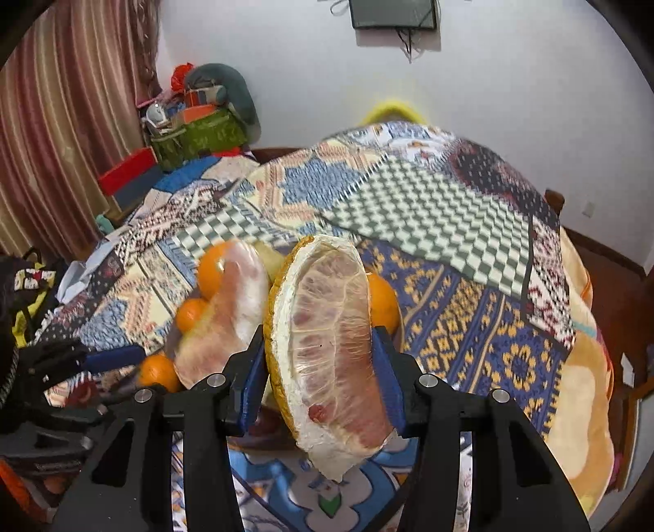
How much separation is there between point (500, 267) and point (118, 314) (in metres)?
0.422

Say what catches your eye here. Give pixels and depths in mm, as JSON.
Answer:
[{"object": "pomelo wedge", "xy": [331, 340], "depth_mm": 106}]

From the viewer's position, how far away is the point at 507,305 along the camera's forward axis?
0.603 feet

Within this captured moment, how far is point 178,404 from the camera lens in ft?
0.212

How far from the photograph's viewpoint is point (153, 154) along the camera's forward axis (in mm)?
844

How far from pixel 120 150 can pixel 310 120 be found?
4.203ft

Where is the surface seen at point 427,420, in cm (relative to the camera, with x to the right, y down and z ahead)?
(3.2, 4.5, 6.1)

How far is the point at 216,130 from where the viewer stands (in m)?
1.277

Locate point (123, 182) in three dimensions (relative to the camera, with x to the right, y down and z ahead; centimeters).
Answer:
(-81.5, -37.0, 76.8)

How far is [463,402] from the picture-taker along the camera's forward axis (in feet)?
0.217

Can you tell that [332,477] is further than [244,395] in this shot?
Yes

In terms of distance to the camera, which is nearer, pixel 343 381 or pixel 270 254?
pixel 343 381

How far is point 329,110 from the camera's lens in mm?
1202

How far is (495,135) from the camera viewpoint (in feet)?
2.906

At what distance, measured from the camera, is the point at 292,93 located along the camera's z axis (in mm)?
1192

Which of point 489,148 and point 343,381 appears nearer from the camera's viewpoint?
point 343,381

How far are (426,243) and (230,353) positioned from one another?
0.229 m

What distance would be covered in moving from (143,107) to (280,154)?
1401 millimetres
